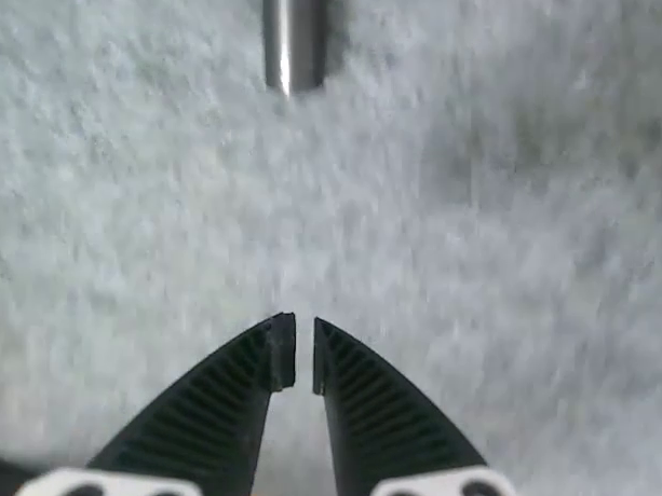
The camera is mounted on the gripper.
Operator: Along the viewing direction, how far away is the metal shaft at pixel 296,40 (cm)? Round it. Reply in plain English.
Robot: From where the picture was taken, the metal shaft at pixel 296,40 is about 15 centimetres away.
Operator: What distance separates the point at 577,353 from the camera (cm)? Round it. Reply in plain English.
Robot: From the lens, the point at 577,353 is about 20 centimetres away.
Operator: What's the distance from my viewpoint to the point at 278,488 (cm)? Round it. Reply in plain English.
Robot: Along the camera's viewing axis, the point at 278,488 is 26 centimetres out.
